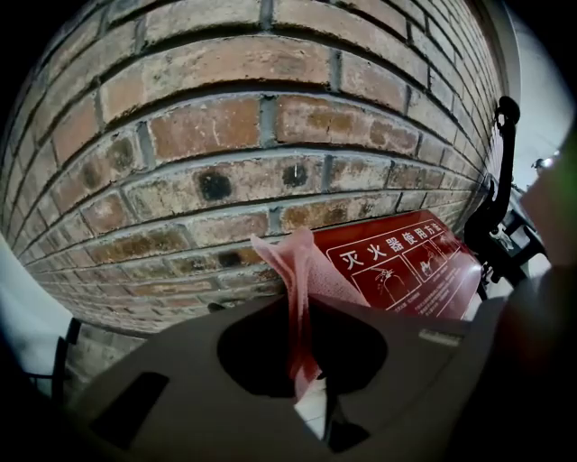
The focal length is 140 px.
From the brick wall seen at (271, 136), how far is the box seen at (406, 266) (centimeters)? Reply in plain English. Just about 21.3 centimetres.
For this image, determine the depth of the brick wall seen at (271, 136). Report lengths in centimeters. Reply in plain English. Roughly 11.5 centimetres.
Checking: how far is the spot at (322, 201) from my camera right now (centimeters)? Reply in plain English. It's 18.0 centimetres away.
Less than 27 centimetres between the lens and the spot at (334, 221)? (yes/no) yes
Note to self: check how much farther the spot at (215, 175) is from the camera than the spot at (299, 339). Report lengths in centimeters. Reply in plain English. My estimate is 3.5 centimetres.
From the camera, how far is the box seen at (406, 266) (centimeters)? Reply in plain English. Estimated at 13.7 centimetres.
Range to the spot at (225, 277) (centimeters)? Reply in plain English. The camera is 22.4 centimetres from the spot at (225, 277).
Depth estimate for the spot at (174, 208), please. Report lengths in centimeters. Reply in plain English. Its depth is about 12.7 centimetres.
